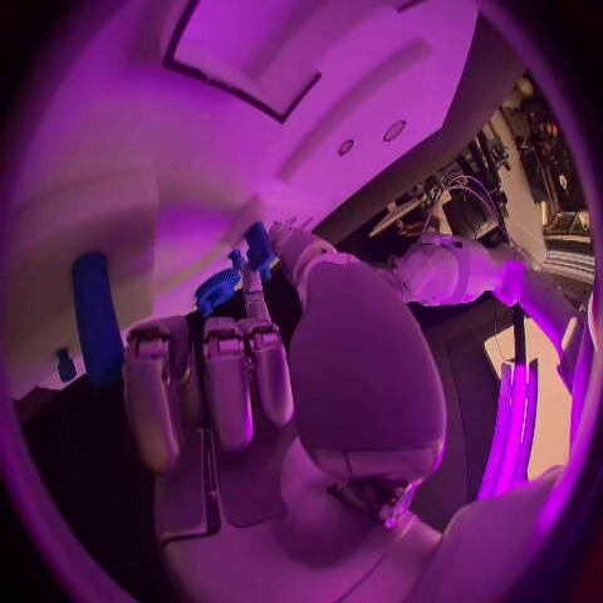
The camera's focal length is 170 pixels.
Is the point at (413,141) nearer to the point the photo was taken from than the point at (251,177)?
nope
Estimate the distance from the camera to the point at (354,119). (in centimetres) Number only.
7.5
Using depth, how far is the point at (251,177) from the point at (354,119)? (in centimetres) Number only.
6.8
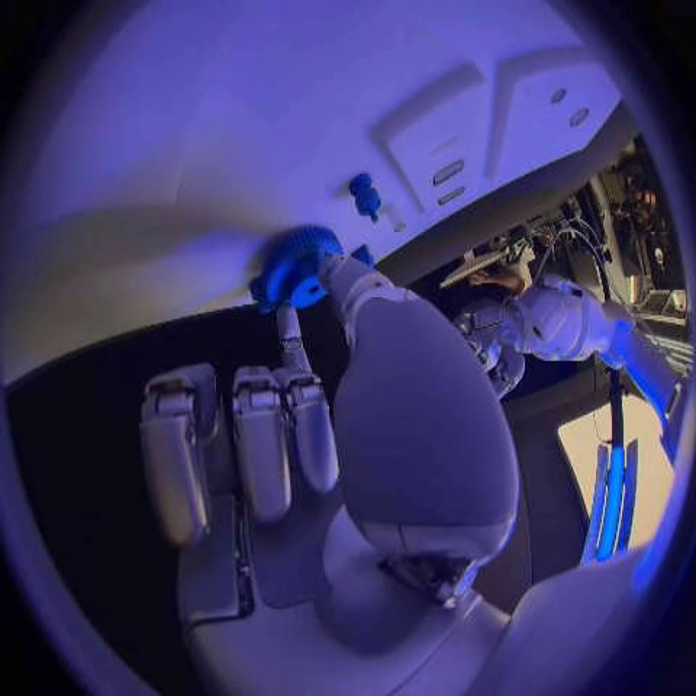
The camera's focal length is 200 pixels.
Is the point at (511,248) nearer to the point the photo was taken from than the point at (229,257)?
nope
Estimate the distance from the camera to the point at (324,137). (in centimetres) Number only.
6.0
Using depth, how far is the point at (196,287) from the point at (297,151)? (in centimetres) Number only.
9.7
